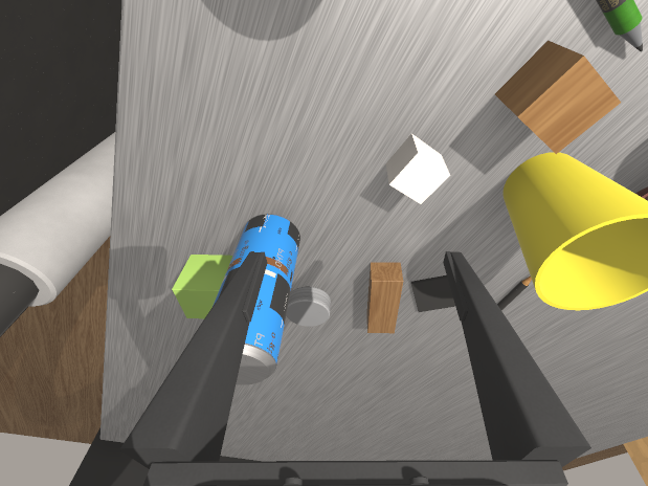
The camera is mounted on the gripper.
How far are the pincers' tips from the can located at [272, 291]?
Estimated at 9.7 centimetres.

please estimate depth for the cup
Looks like 24.3 centimetres.

How far left/right must the TCP travel to sit in line with the cup?
Around 18.6 centimetres to the right.

Horizontal alignment with the cube located at [417, 170] requires moving which way, left or right?
Pretty sure it's right.

Does the block located at [558, 95] lie left or right of the jaws?
My answer: right.

In this image, how far are the gripper's fingertips from the cylinder located at [308, 306]?
About 20.9 centimetres straight-line.

Sideways adjustment for the block located at [383, 296]?
From here, 2.9 centimetres to the right.

